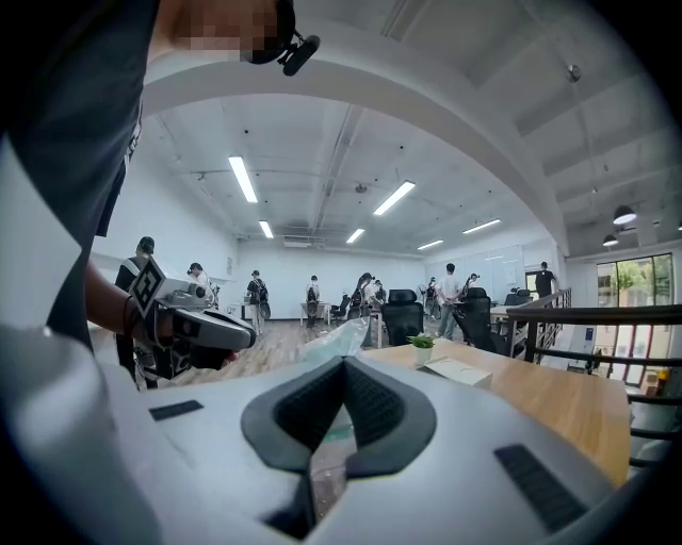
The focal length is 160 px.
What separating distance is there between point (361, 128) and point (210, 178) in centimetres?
310.6

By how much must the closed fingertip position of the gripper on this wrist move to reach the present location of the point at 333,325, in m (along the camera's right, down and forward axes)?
(-0.299, 1.561, 4.924)

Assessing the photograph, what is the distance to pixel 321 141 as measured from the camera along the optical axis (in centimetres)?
214.8

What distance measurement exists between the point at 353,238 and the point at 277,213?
2.458m

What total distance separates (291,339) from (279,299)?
2254mm

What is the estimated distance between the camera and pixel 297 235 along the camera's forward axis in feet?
17.594

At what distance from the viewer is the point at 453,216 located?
15.643ft

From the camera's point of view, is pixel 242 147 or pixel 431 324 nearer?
pixel 242 147

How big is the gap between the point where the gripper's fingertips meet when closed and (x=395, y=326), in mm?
1728

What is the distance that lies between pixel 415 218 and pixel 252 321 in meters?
6.377

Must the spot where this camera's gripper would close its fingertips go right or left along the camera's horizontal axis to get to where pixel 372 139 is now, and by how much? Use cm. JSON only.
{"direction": "right", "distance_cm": 52.0}

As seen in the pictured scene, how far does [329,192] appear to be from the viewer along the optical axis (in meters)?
3.561

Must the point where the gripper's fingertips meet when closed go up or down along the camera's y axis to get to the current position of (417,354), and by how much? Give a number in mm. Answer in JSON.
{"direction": "down", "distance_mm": 368}

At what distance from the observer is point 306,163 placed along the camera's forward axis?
2630 millimetres

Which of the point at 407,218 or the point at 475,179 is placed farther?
the point at 407,218

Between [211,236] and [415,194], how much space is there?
5645mm

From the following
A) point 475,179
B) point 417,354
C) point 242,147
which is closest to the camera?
point 417,354

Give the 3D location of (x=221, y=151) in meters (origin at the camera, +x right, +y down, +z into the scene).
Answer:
(-2.084, -2.124, 1.962)

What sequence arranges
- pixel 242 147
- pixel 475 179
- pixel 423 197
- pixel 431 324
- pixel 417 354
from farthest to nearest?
pixel 431 324 > pixel 423 197 > pixel 475 179 > pixel 242 147 > pixel 417 354

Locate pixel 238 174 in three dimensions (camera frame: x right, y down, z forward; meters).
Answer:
(-1.548, -1.502, 1.912)

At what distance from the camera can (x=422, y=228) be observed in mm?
5830

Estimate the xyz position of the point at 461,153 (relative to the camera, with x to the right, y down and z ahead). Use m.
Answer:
(2.336, -2.379, 2.269)

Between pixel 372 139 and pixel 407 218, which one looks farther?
pixel 407 218

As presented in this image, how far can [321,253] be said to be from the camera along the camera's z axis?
19.479 feet

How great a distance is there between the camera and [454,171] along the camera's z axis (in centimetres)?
281.1

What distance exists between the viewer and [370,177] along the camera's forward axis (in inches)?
128.47

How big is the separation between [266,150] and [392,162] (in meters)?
2.377
